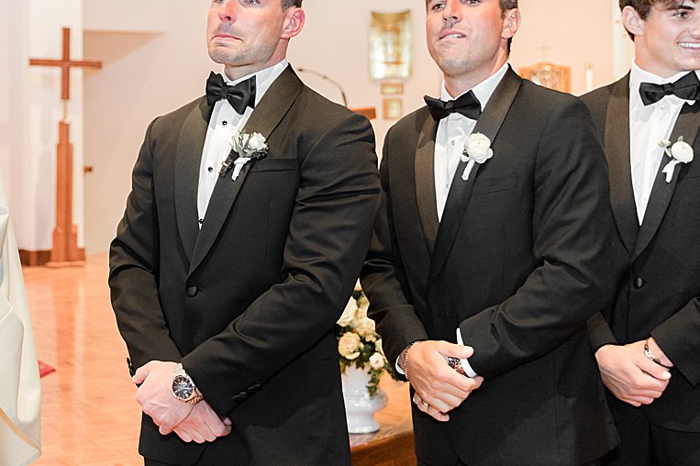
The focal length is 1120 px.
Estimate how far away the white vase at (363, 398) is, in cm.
444.5
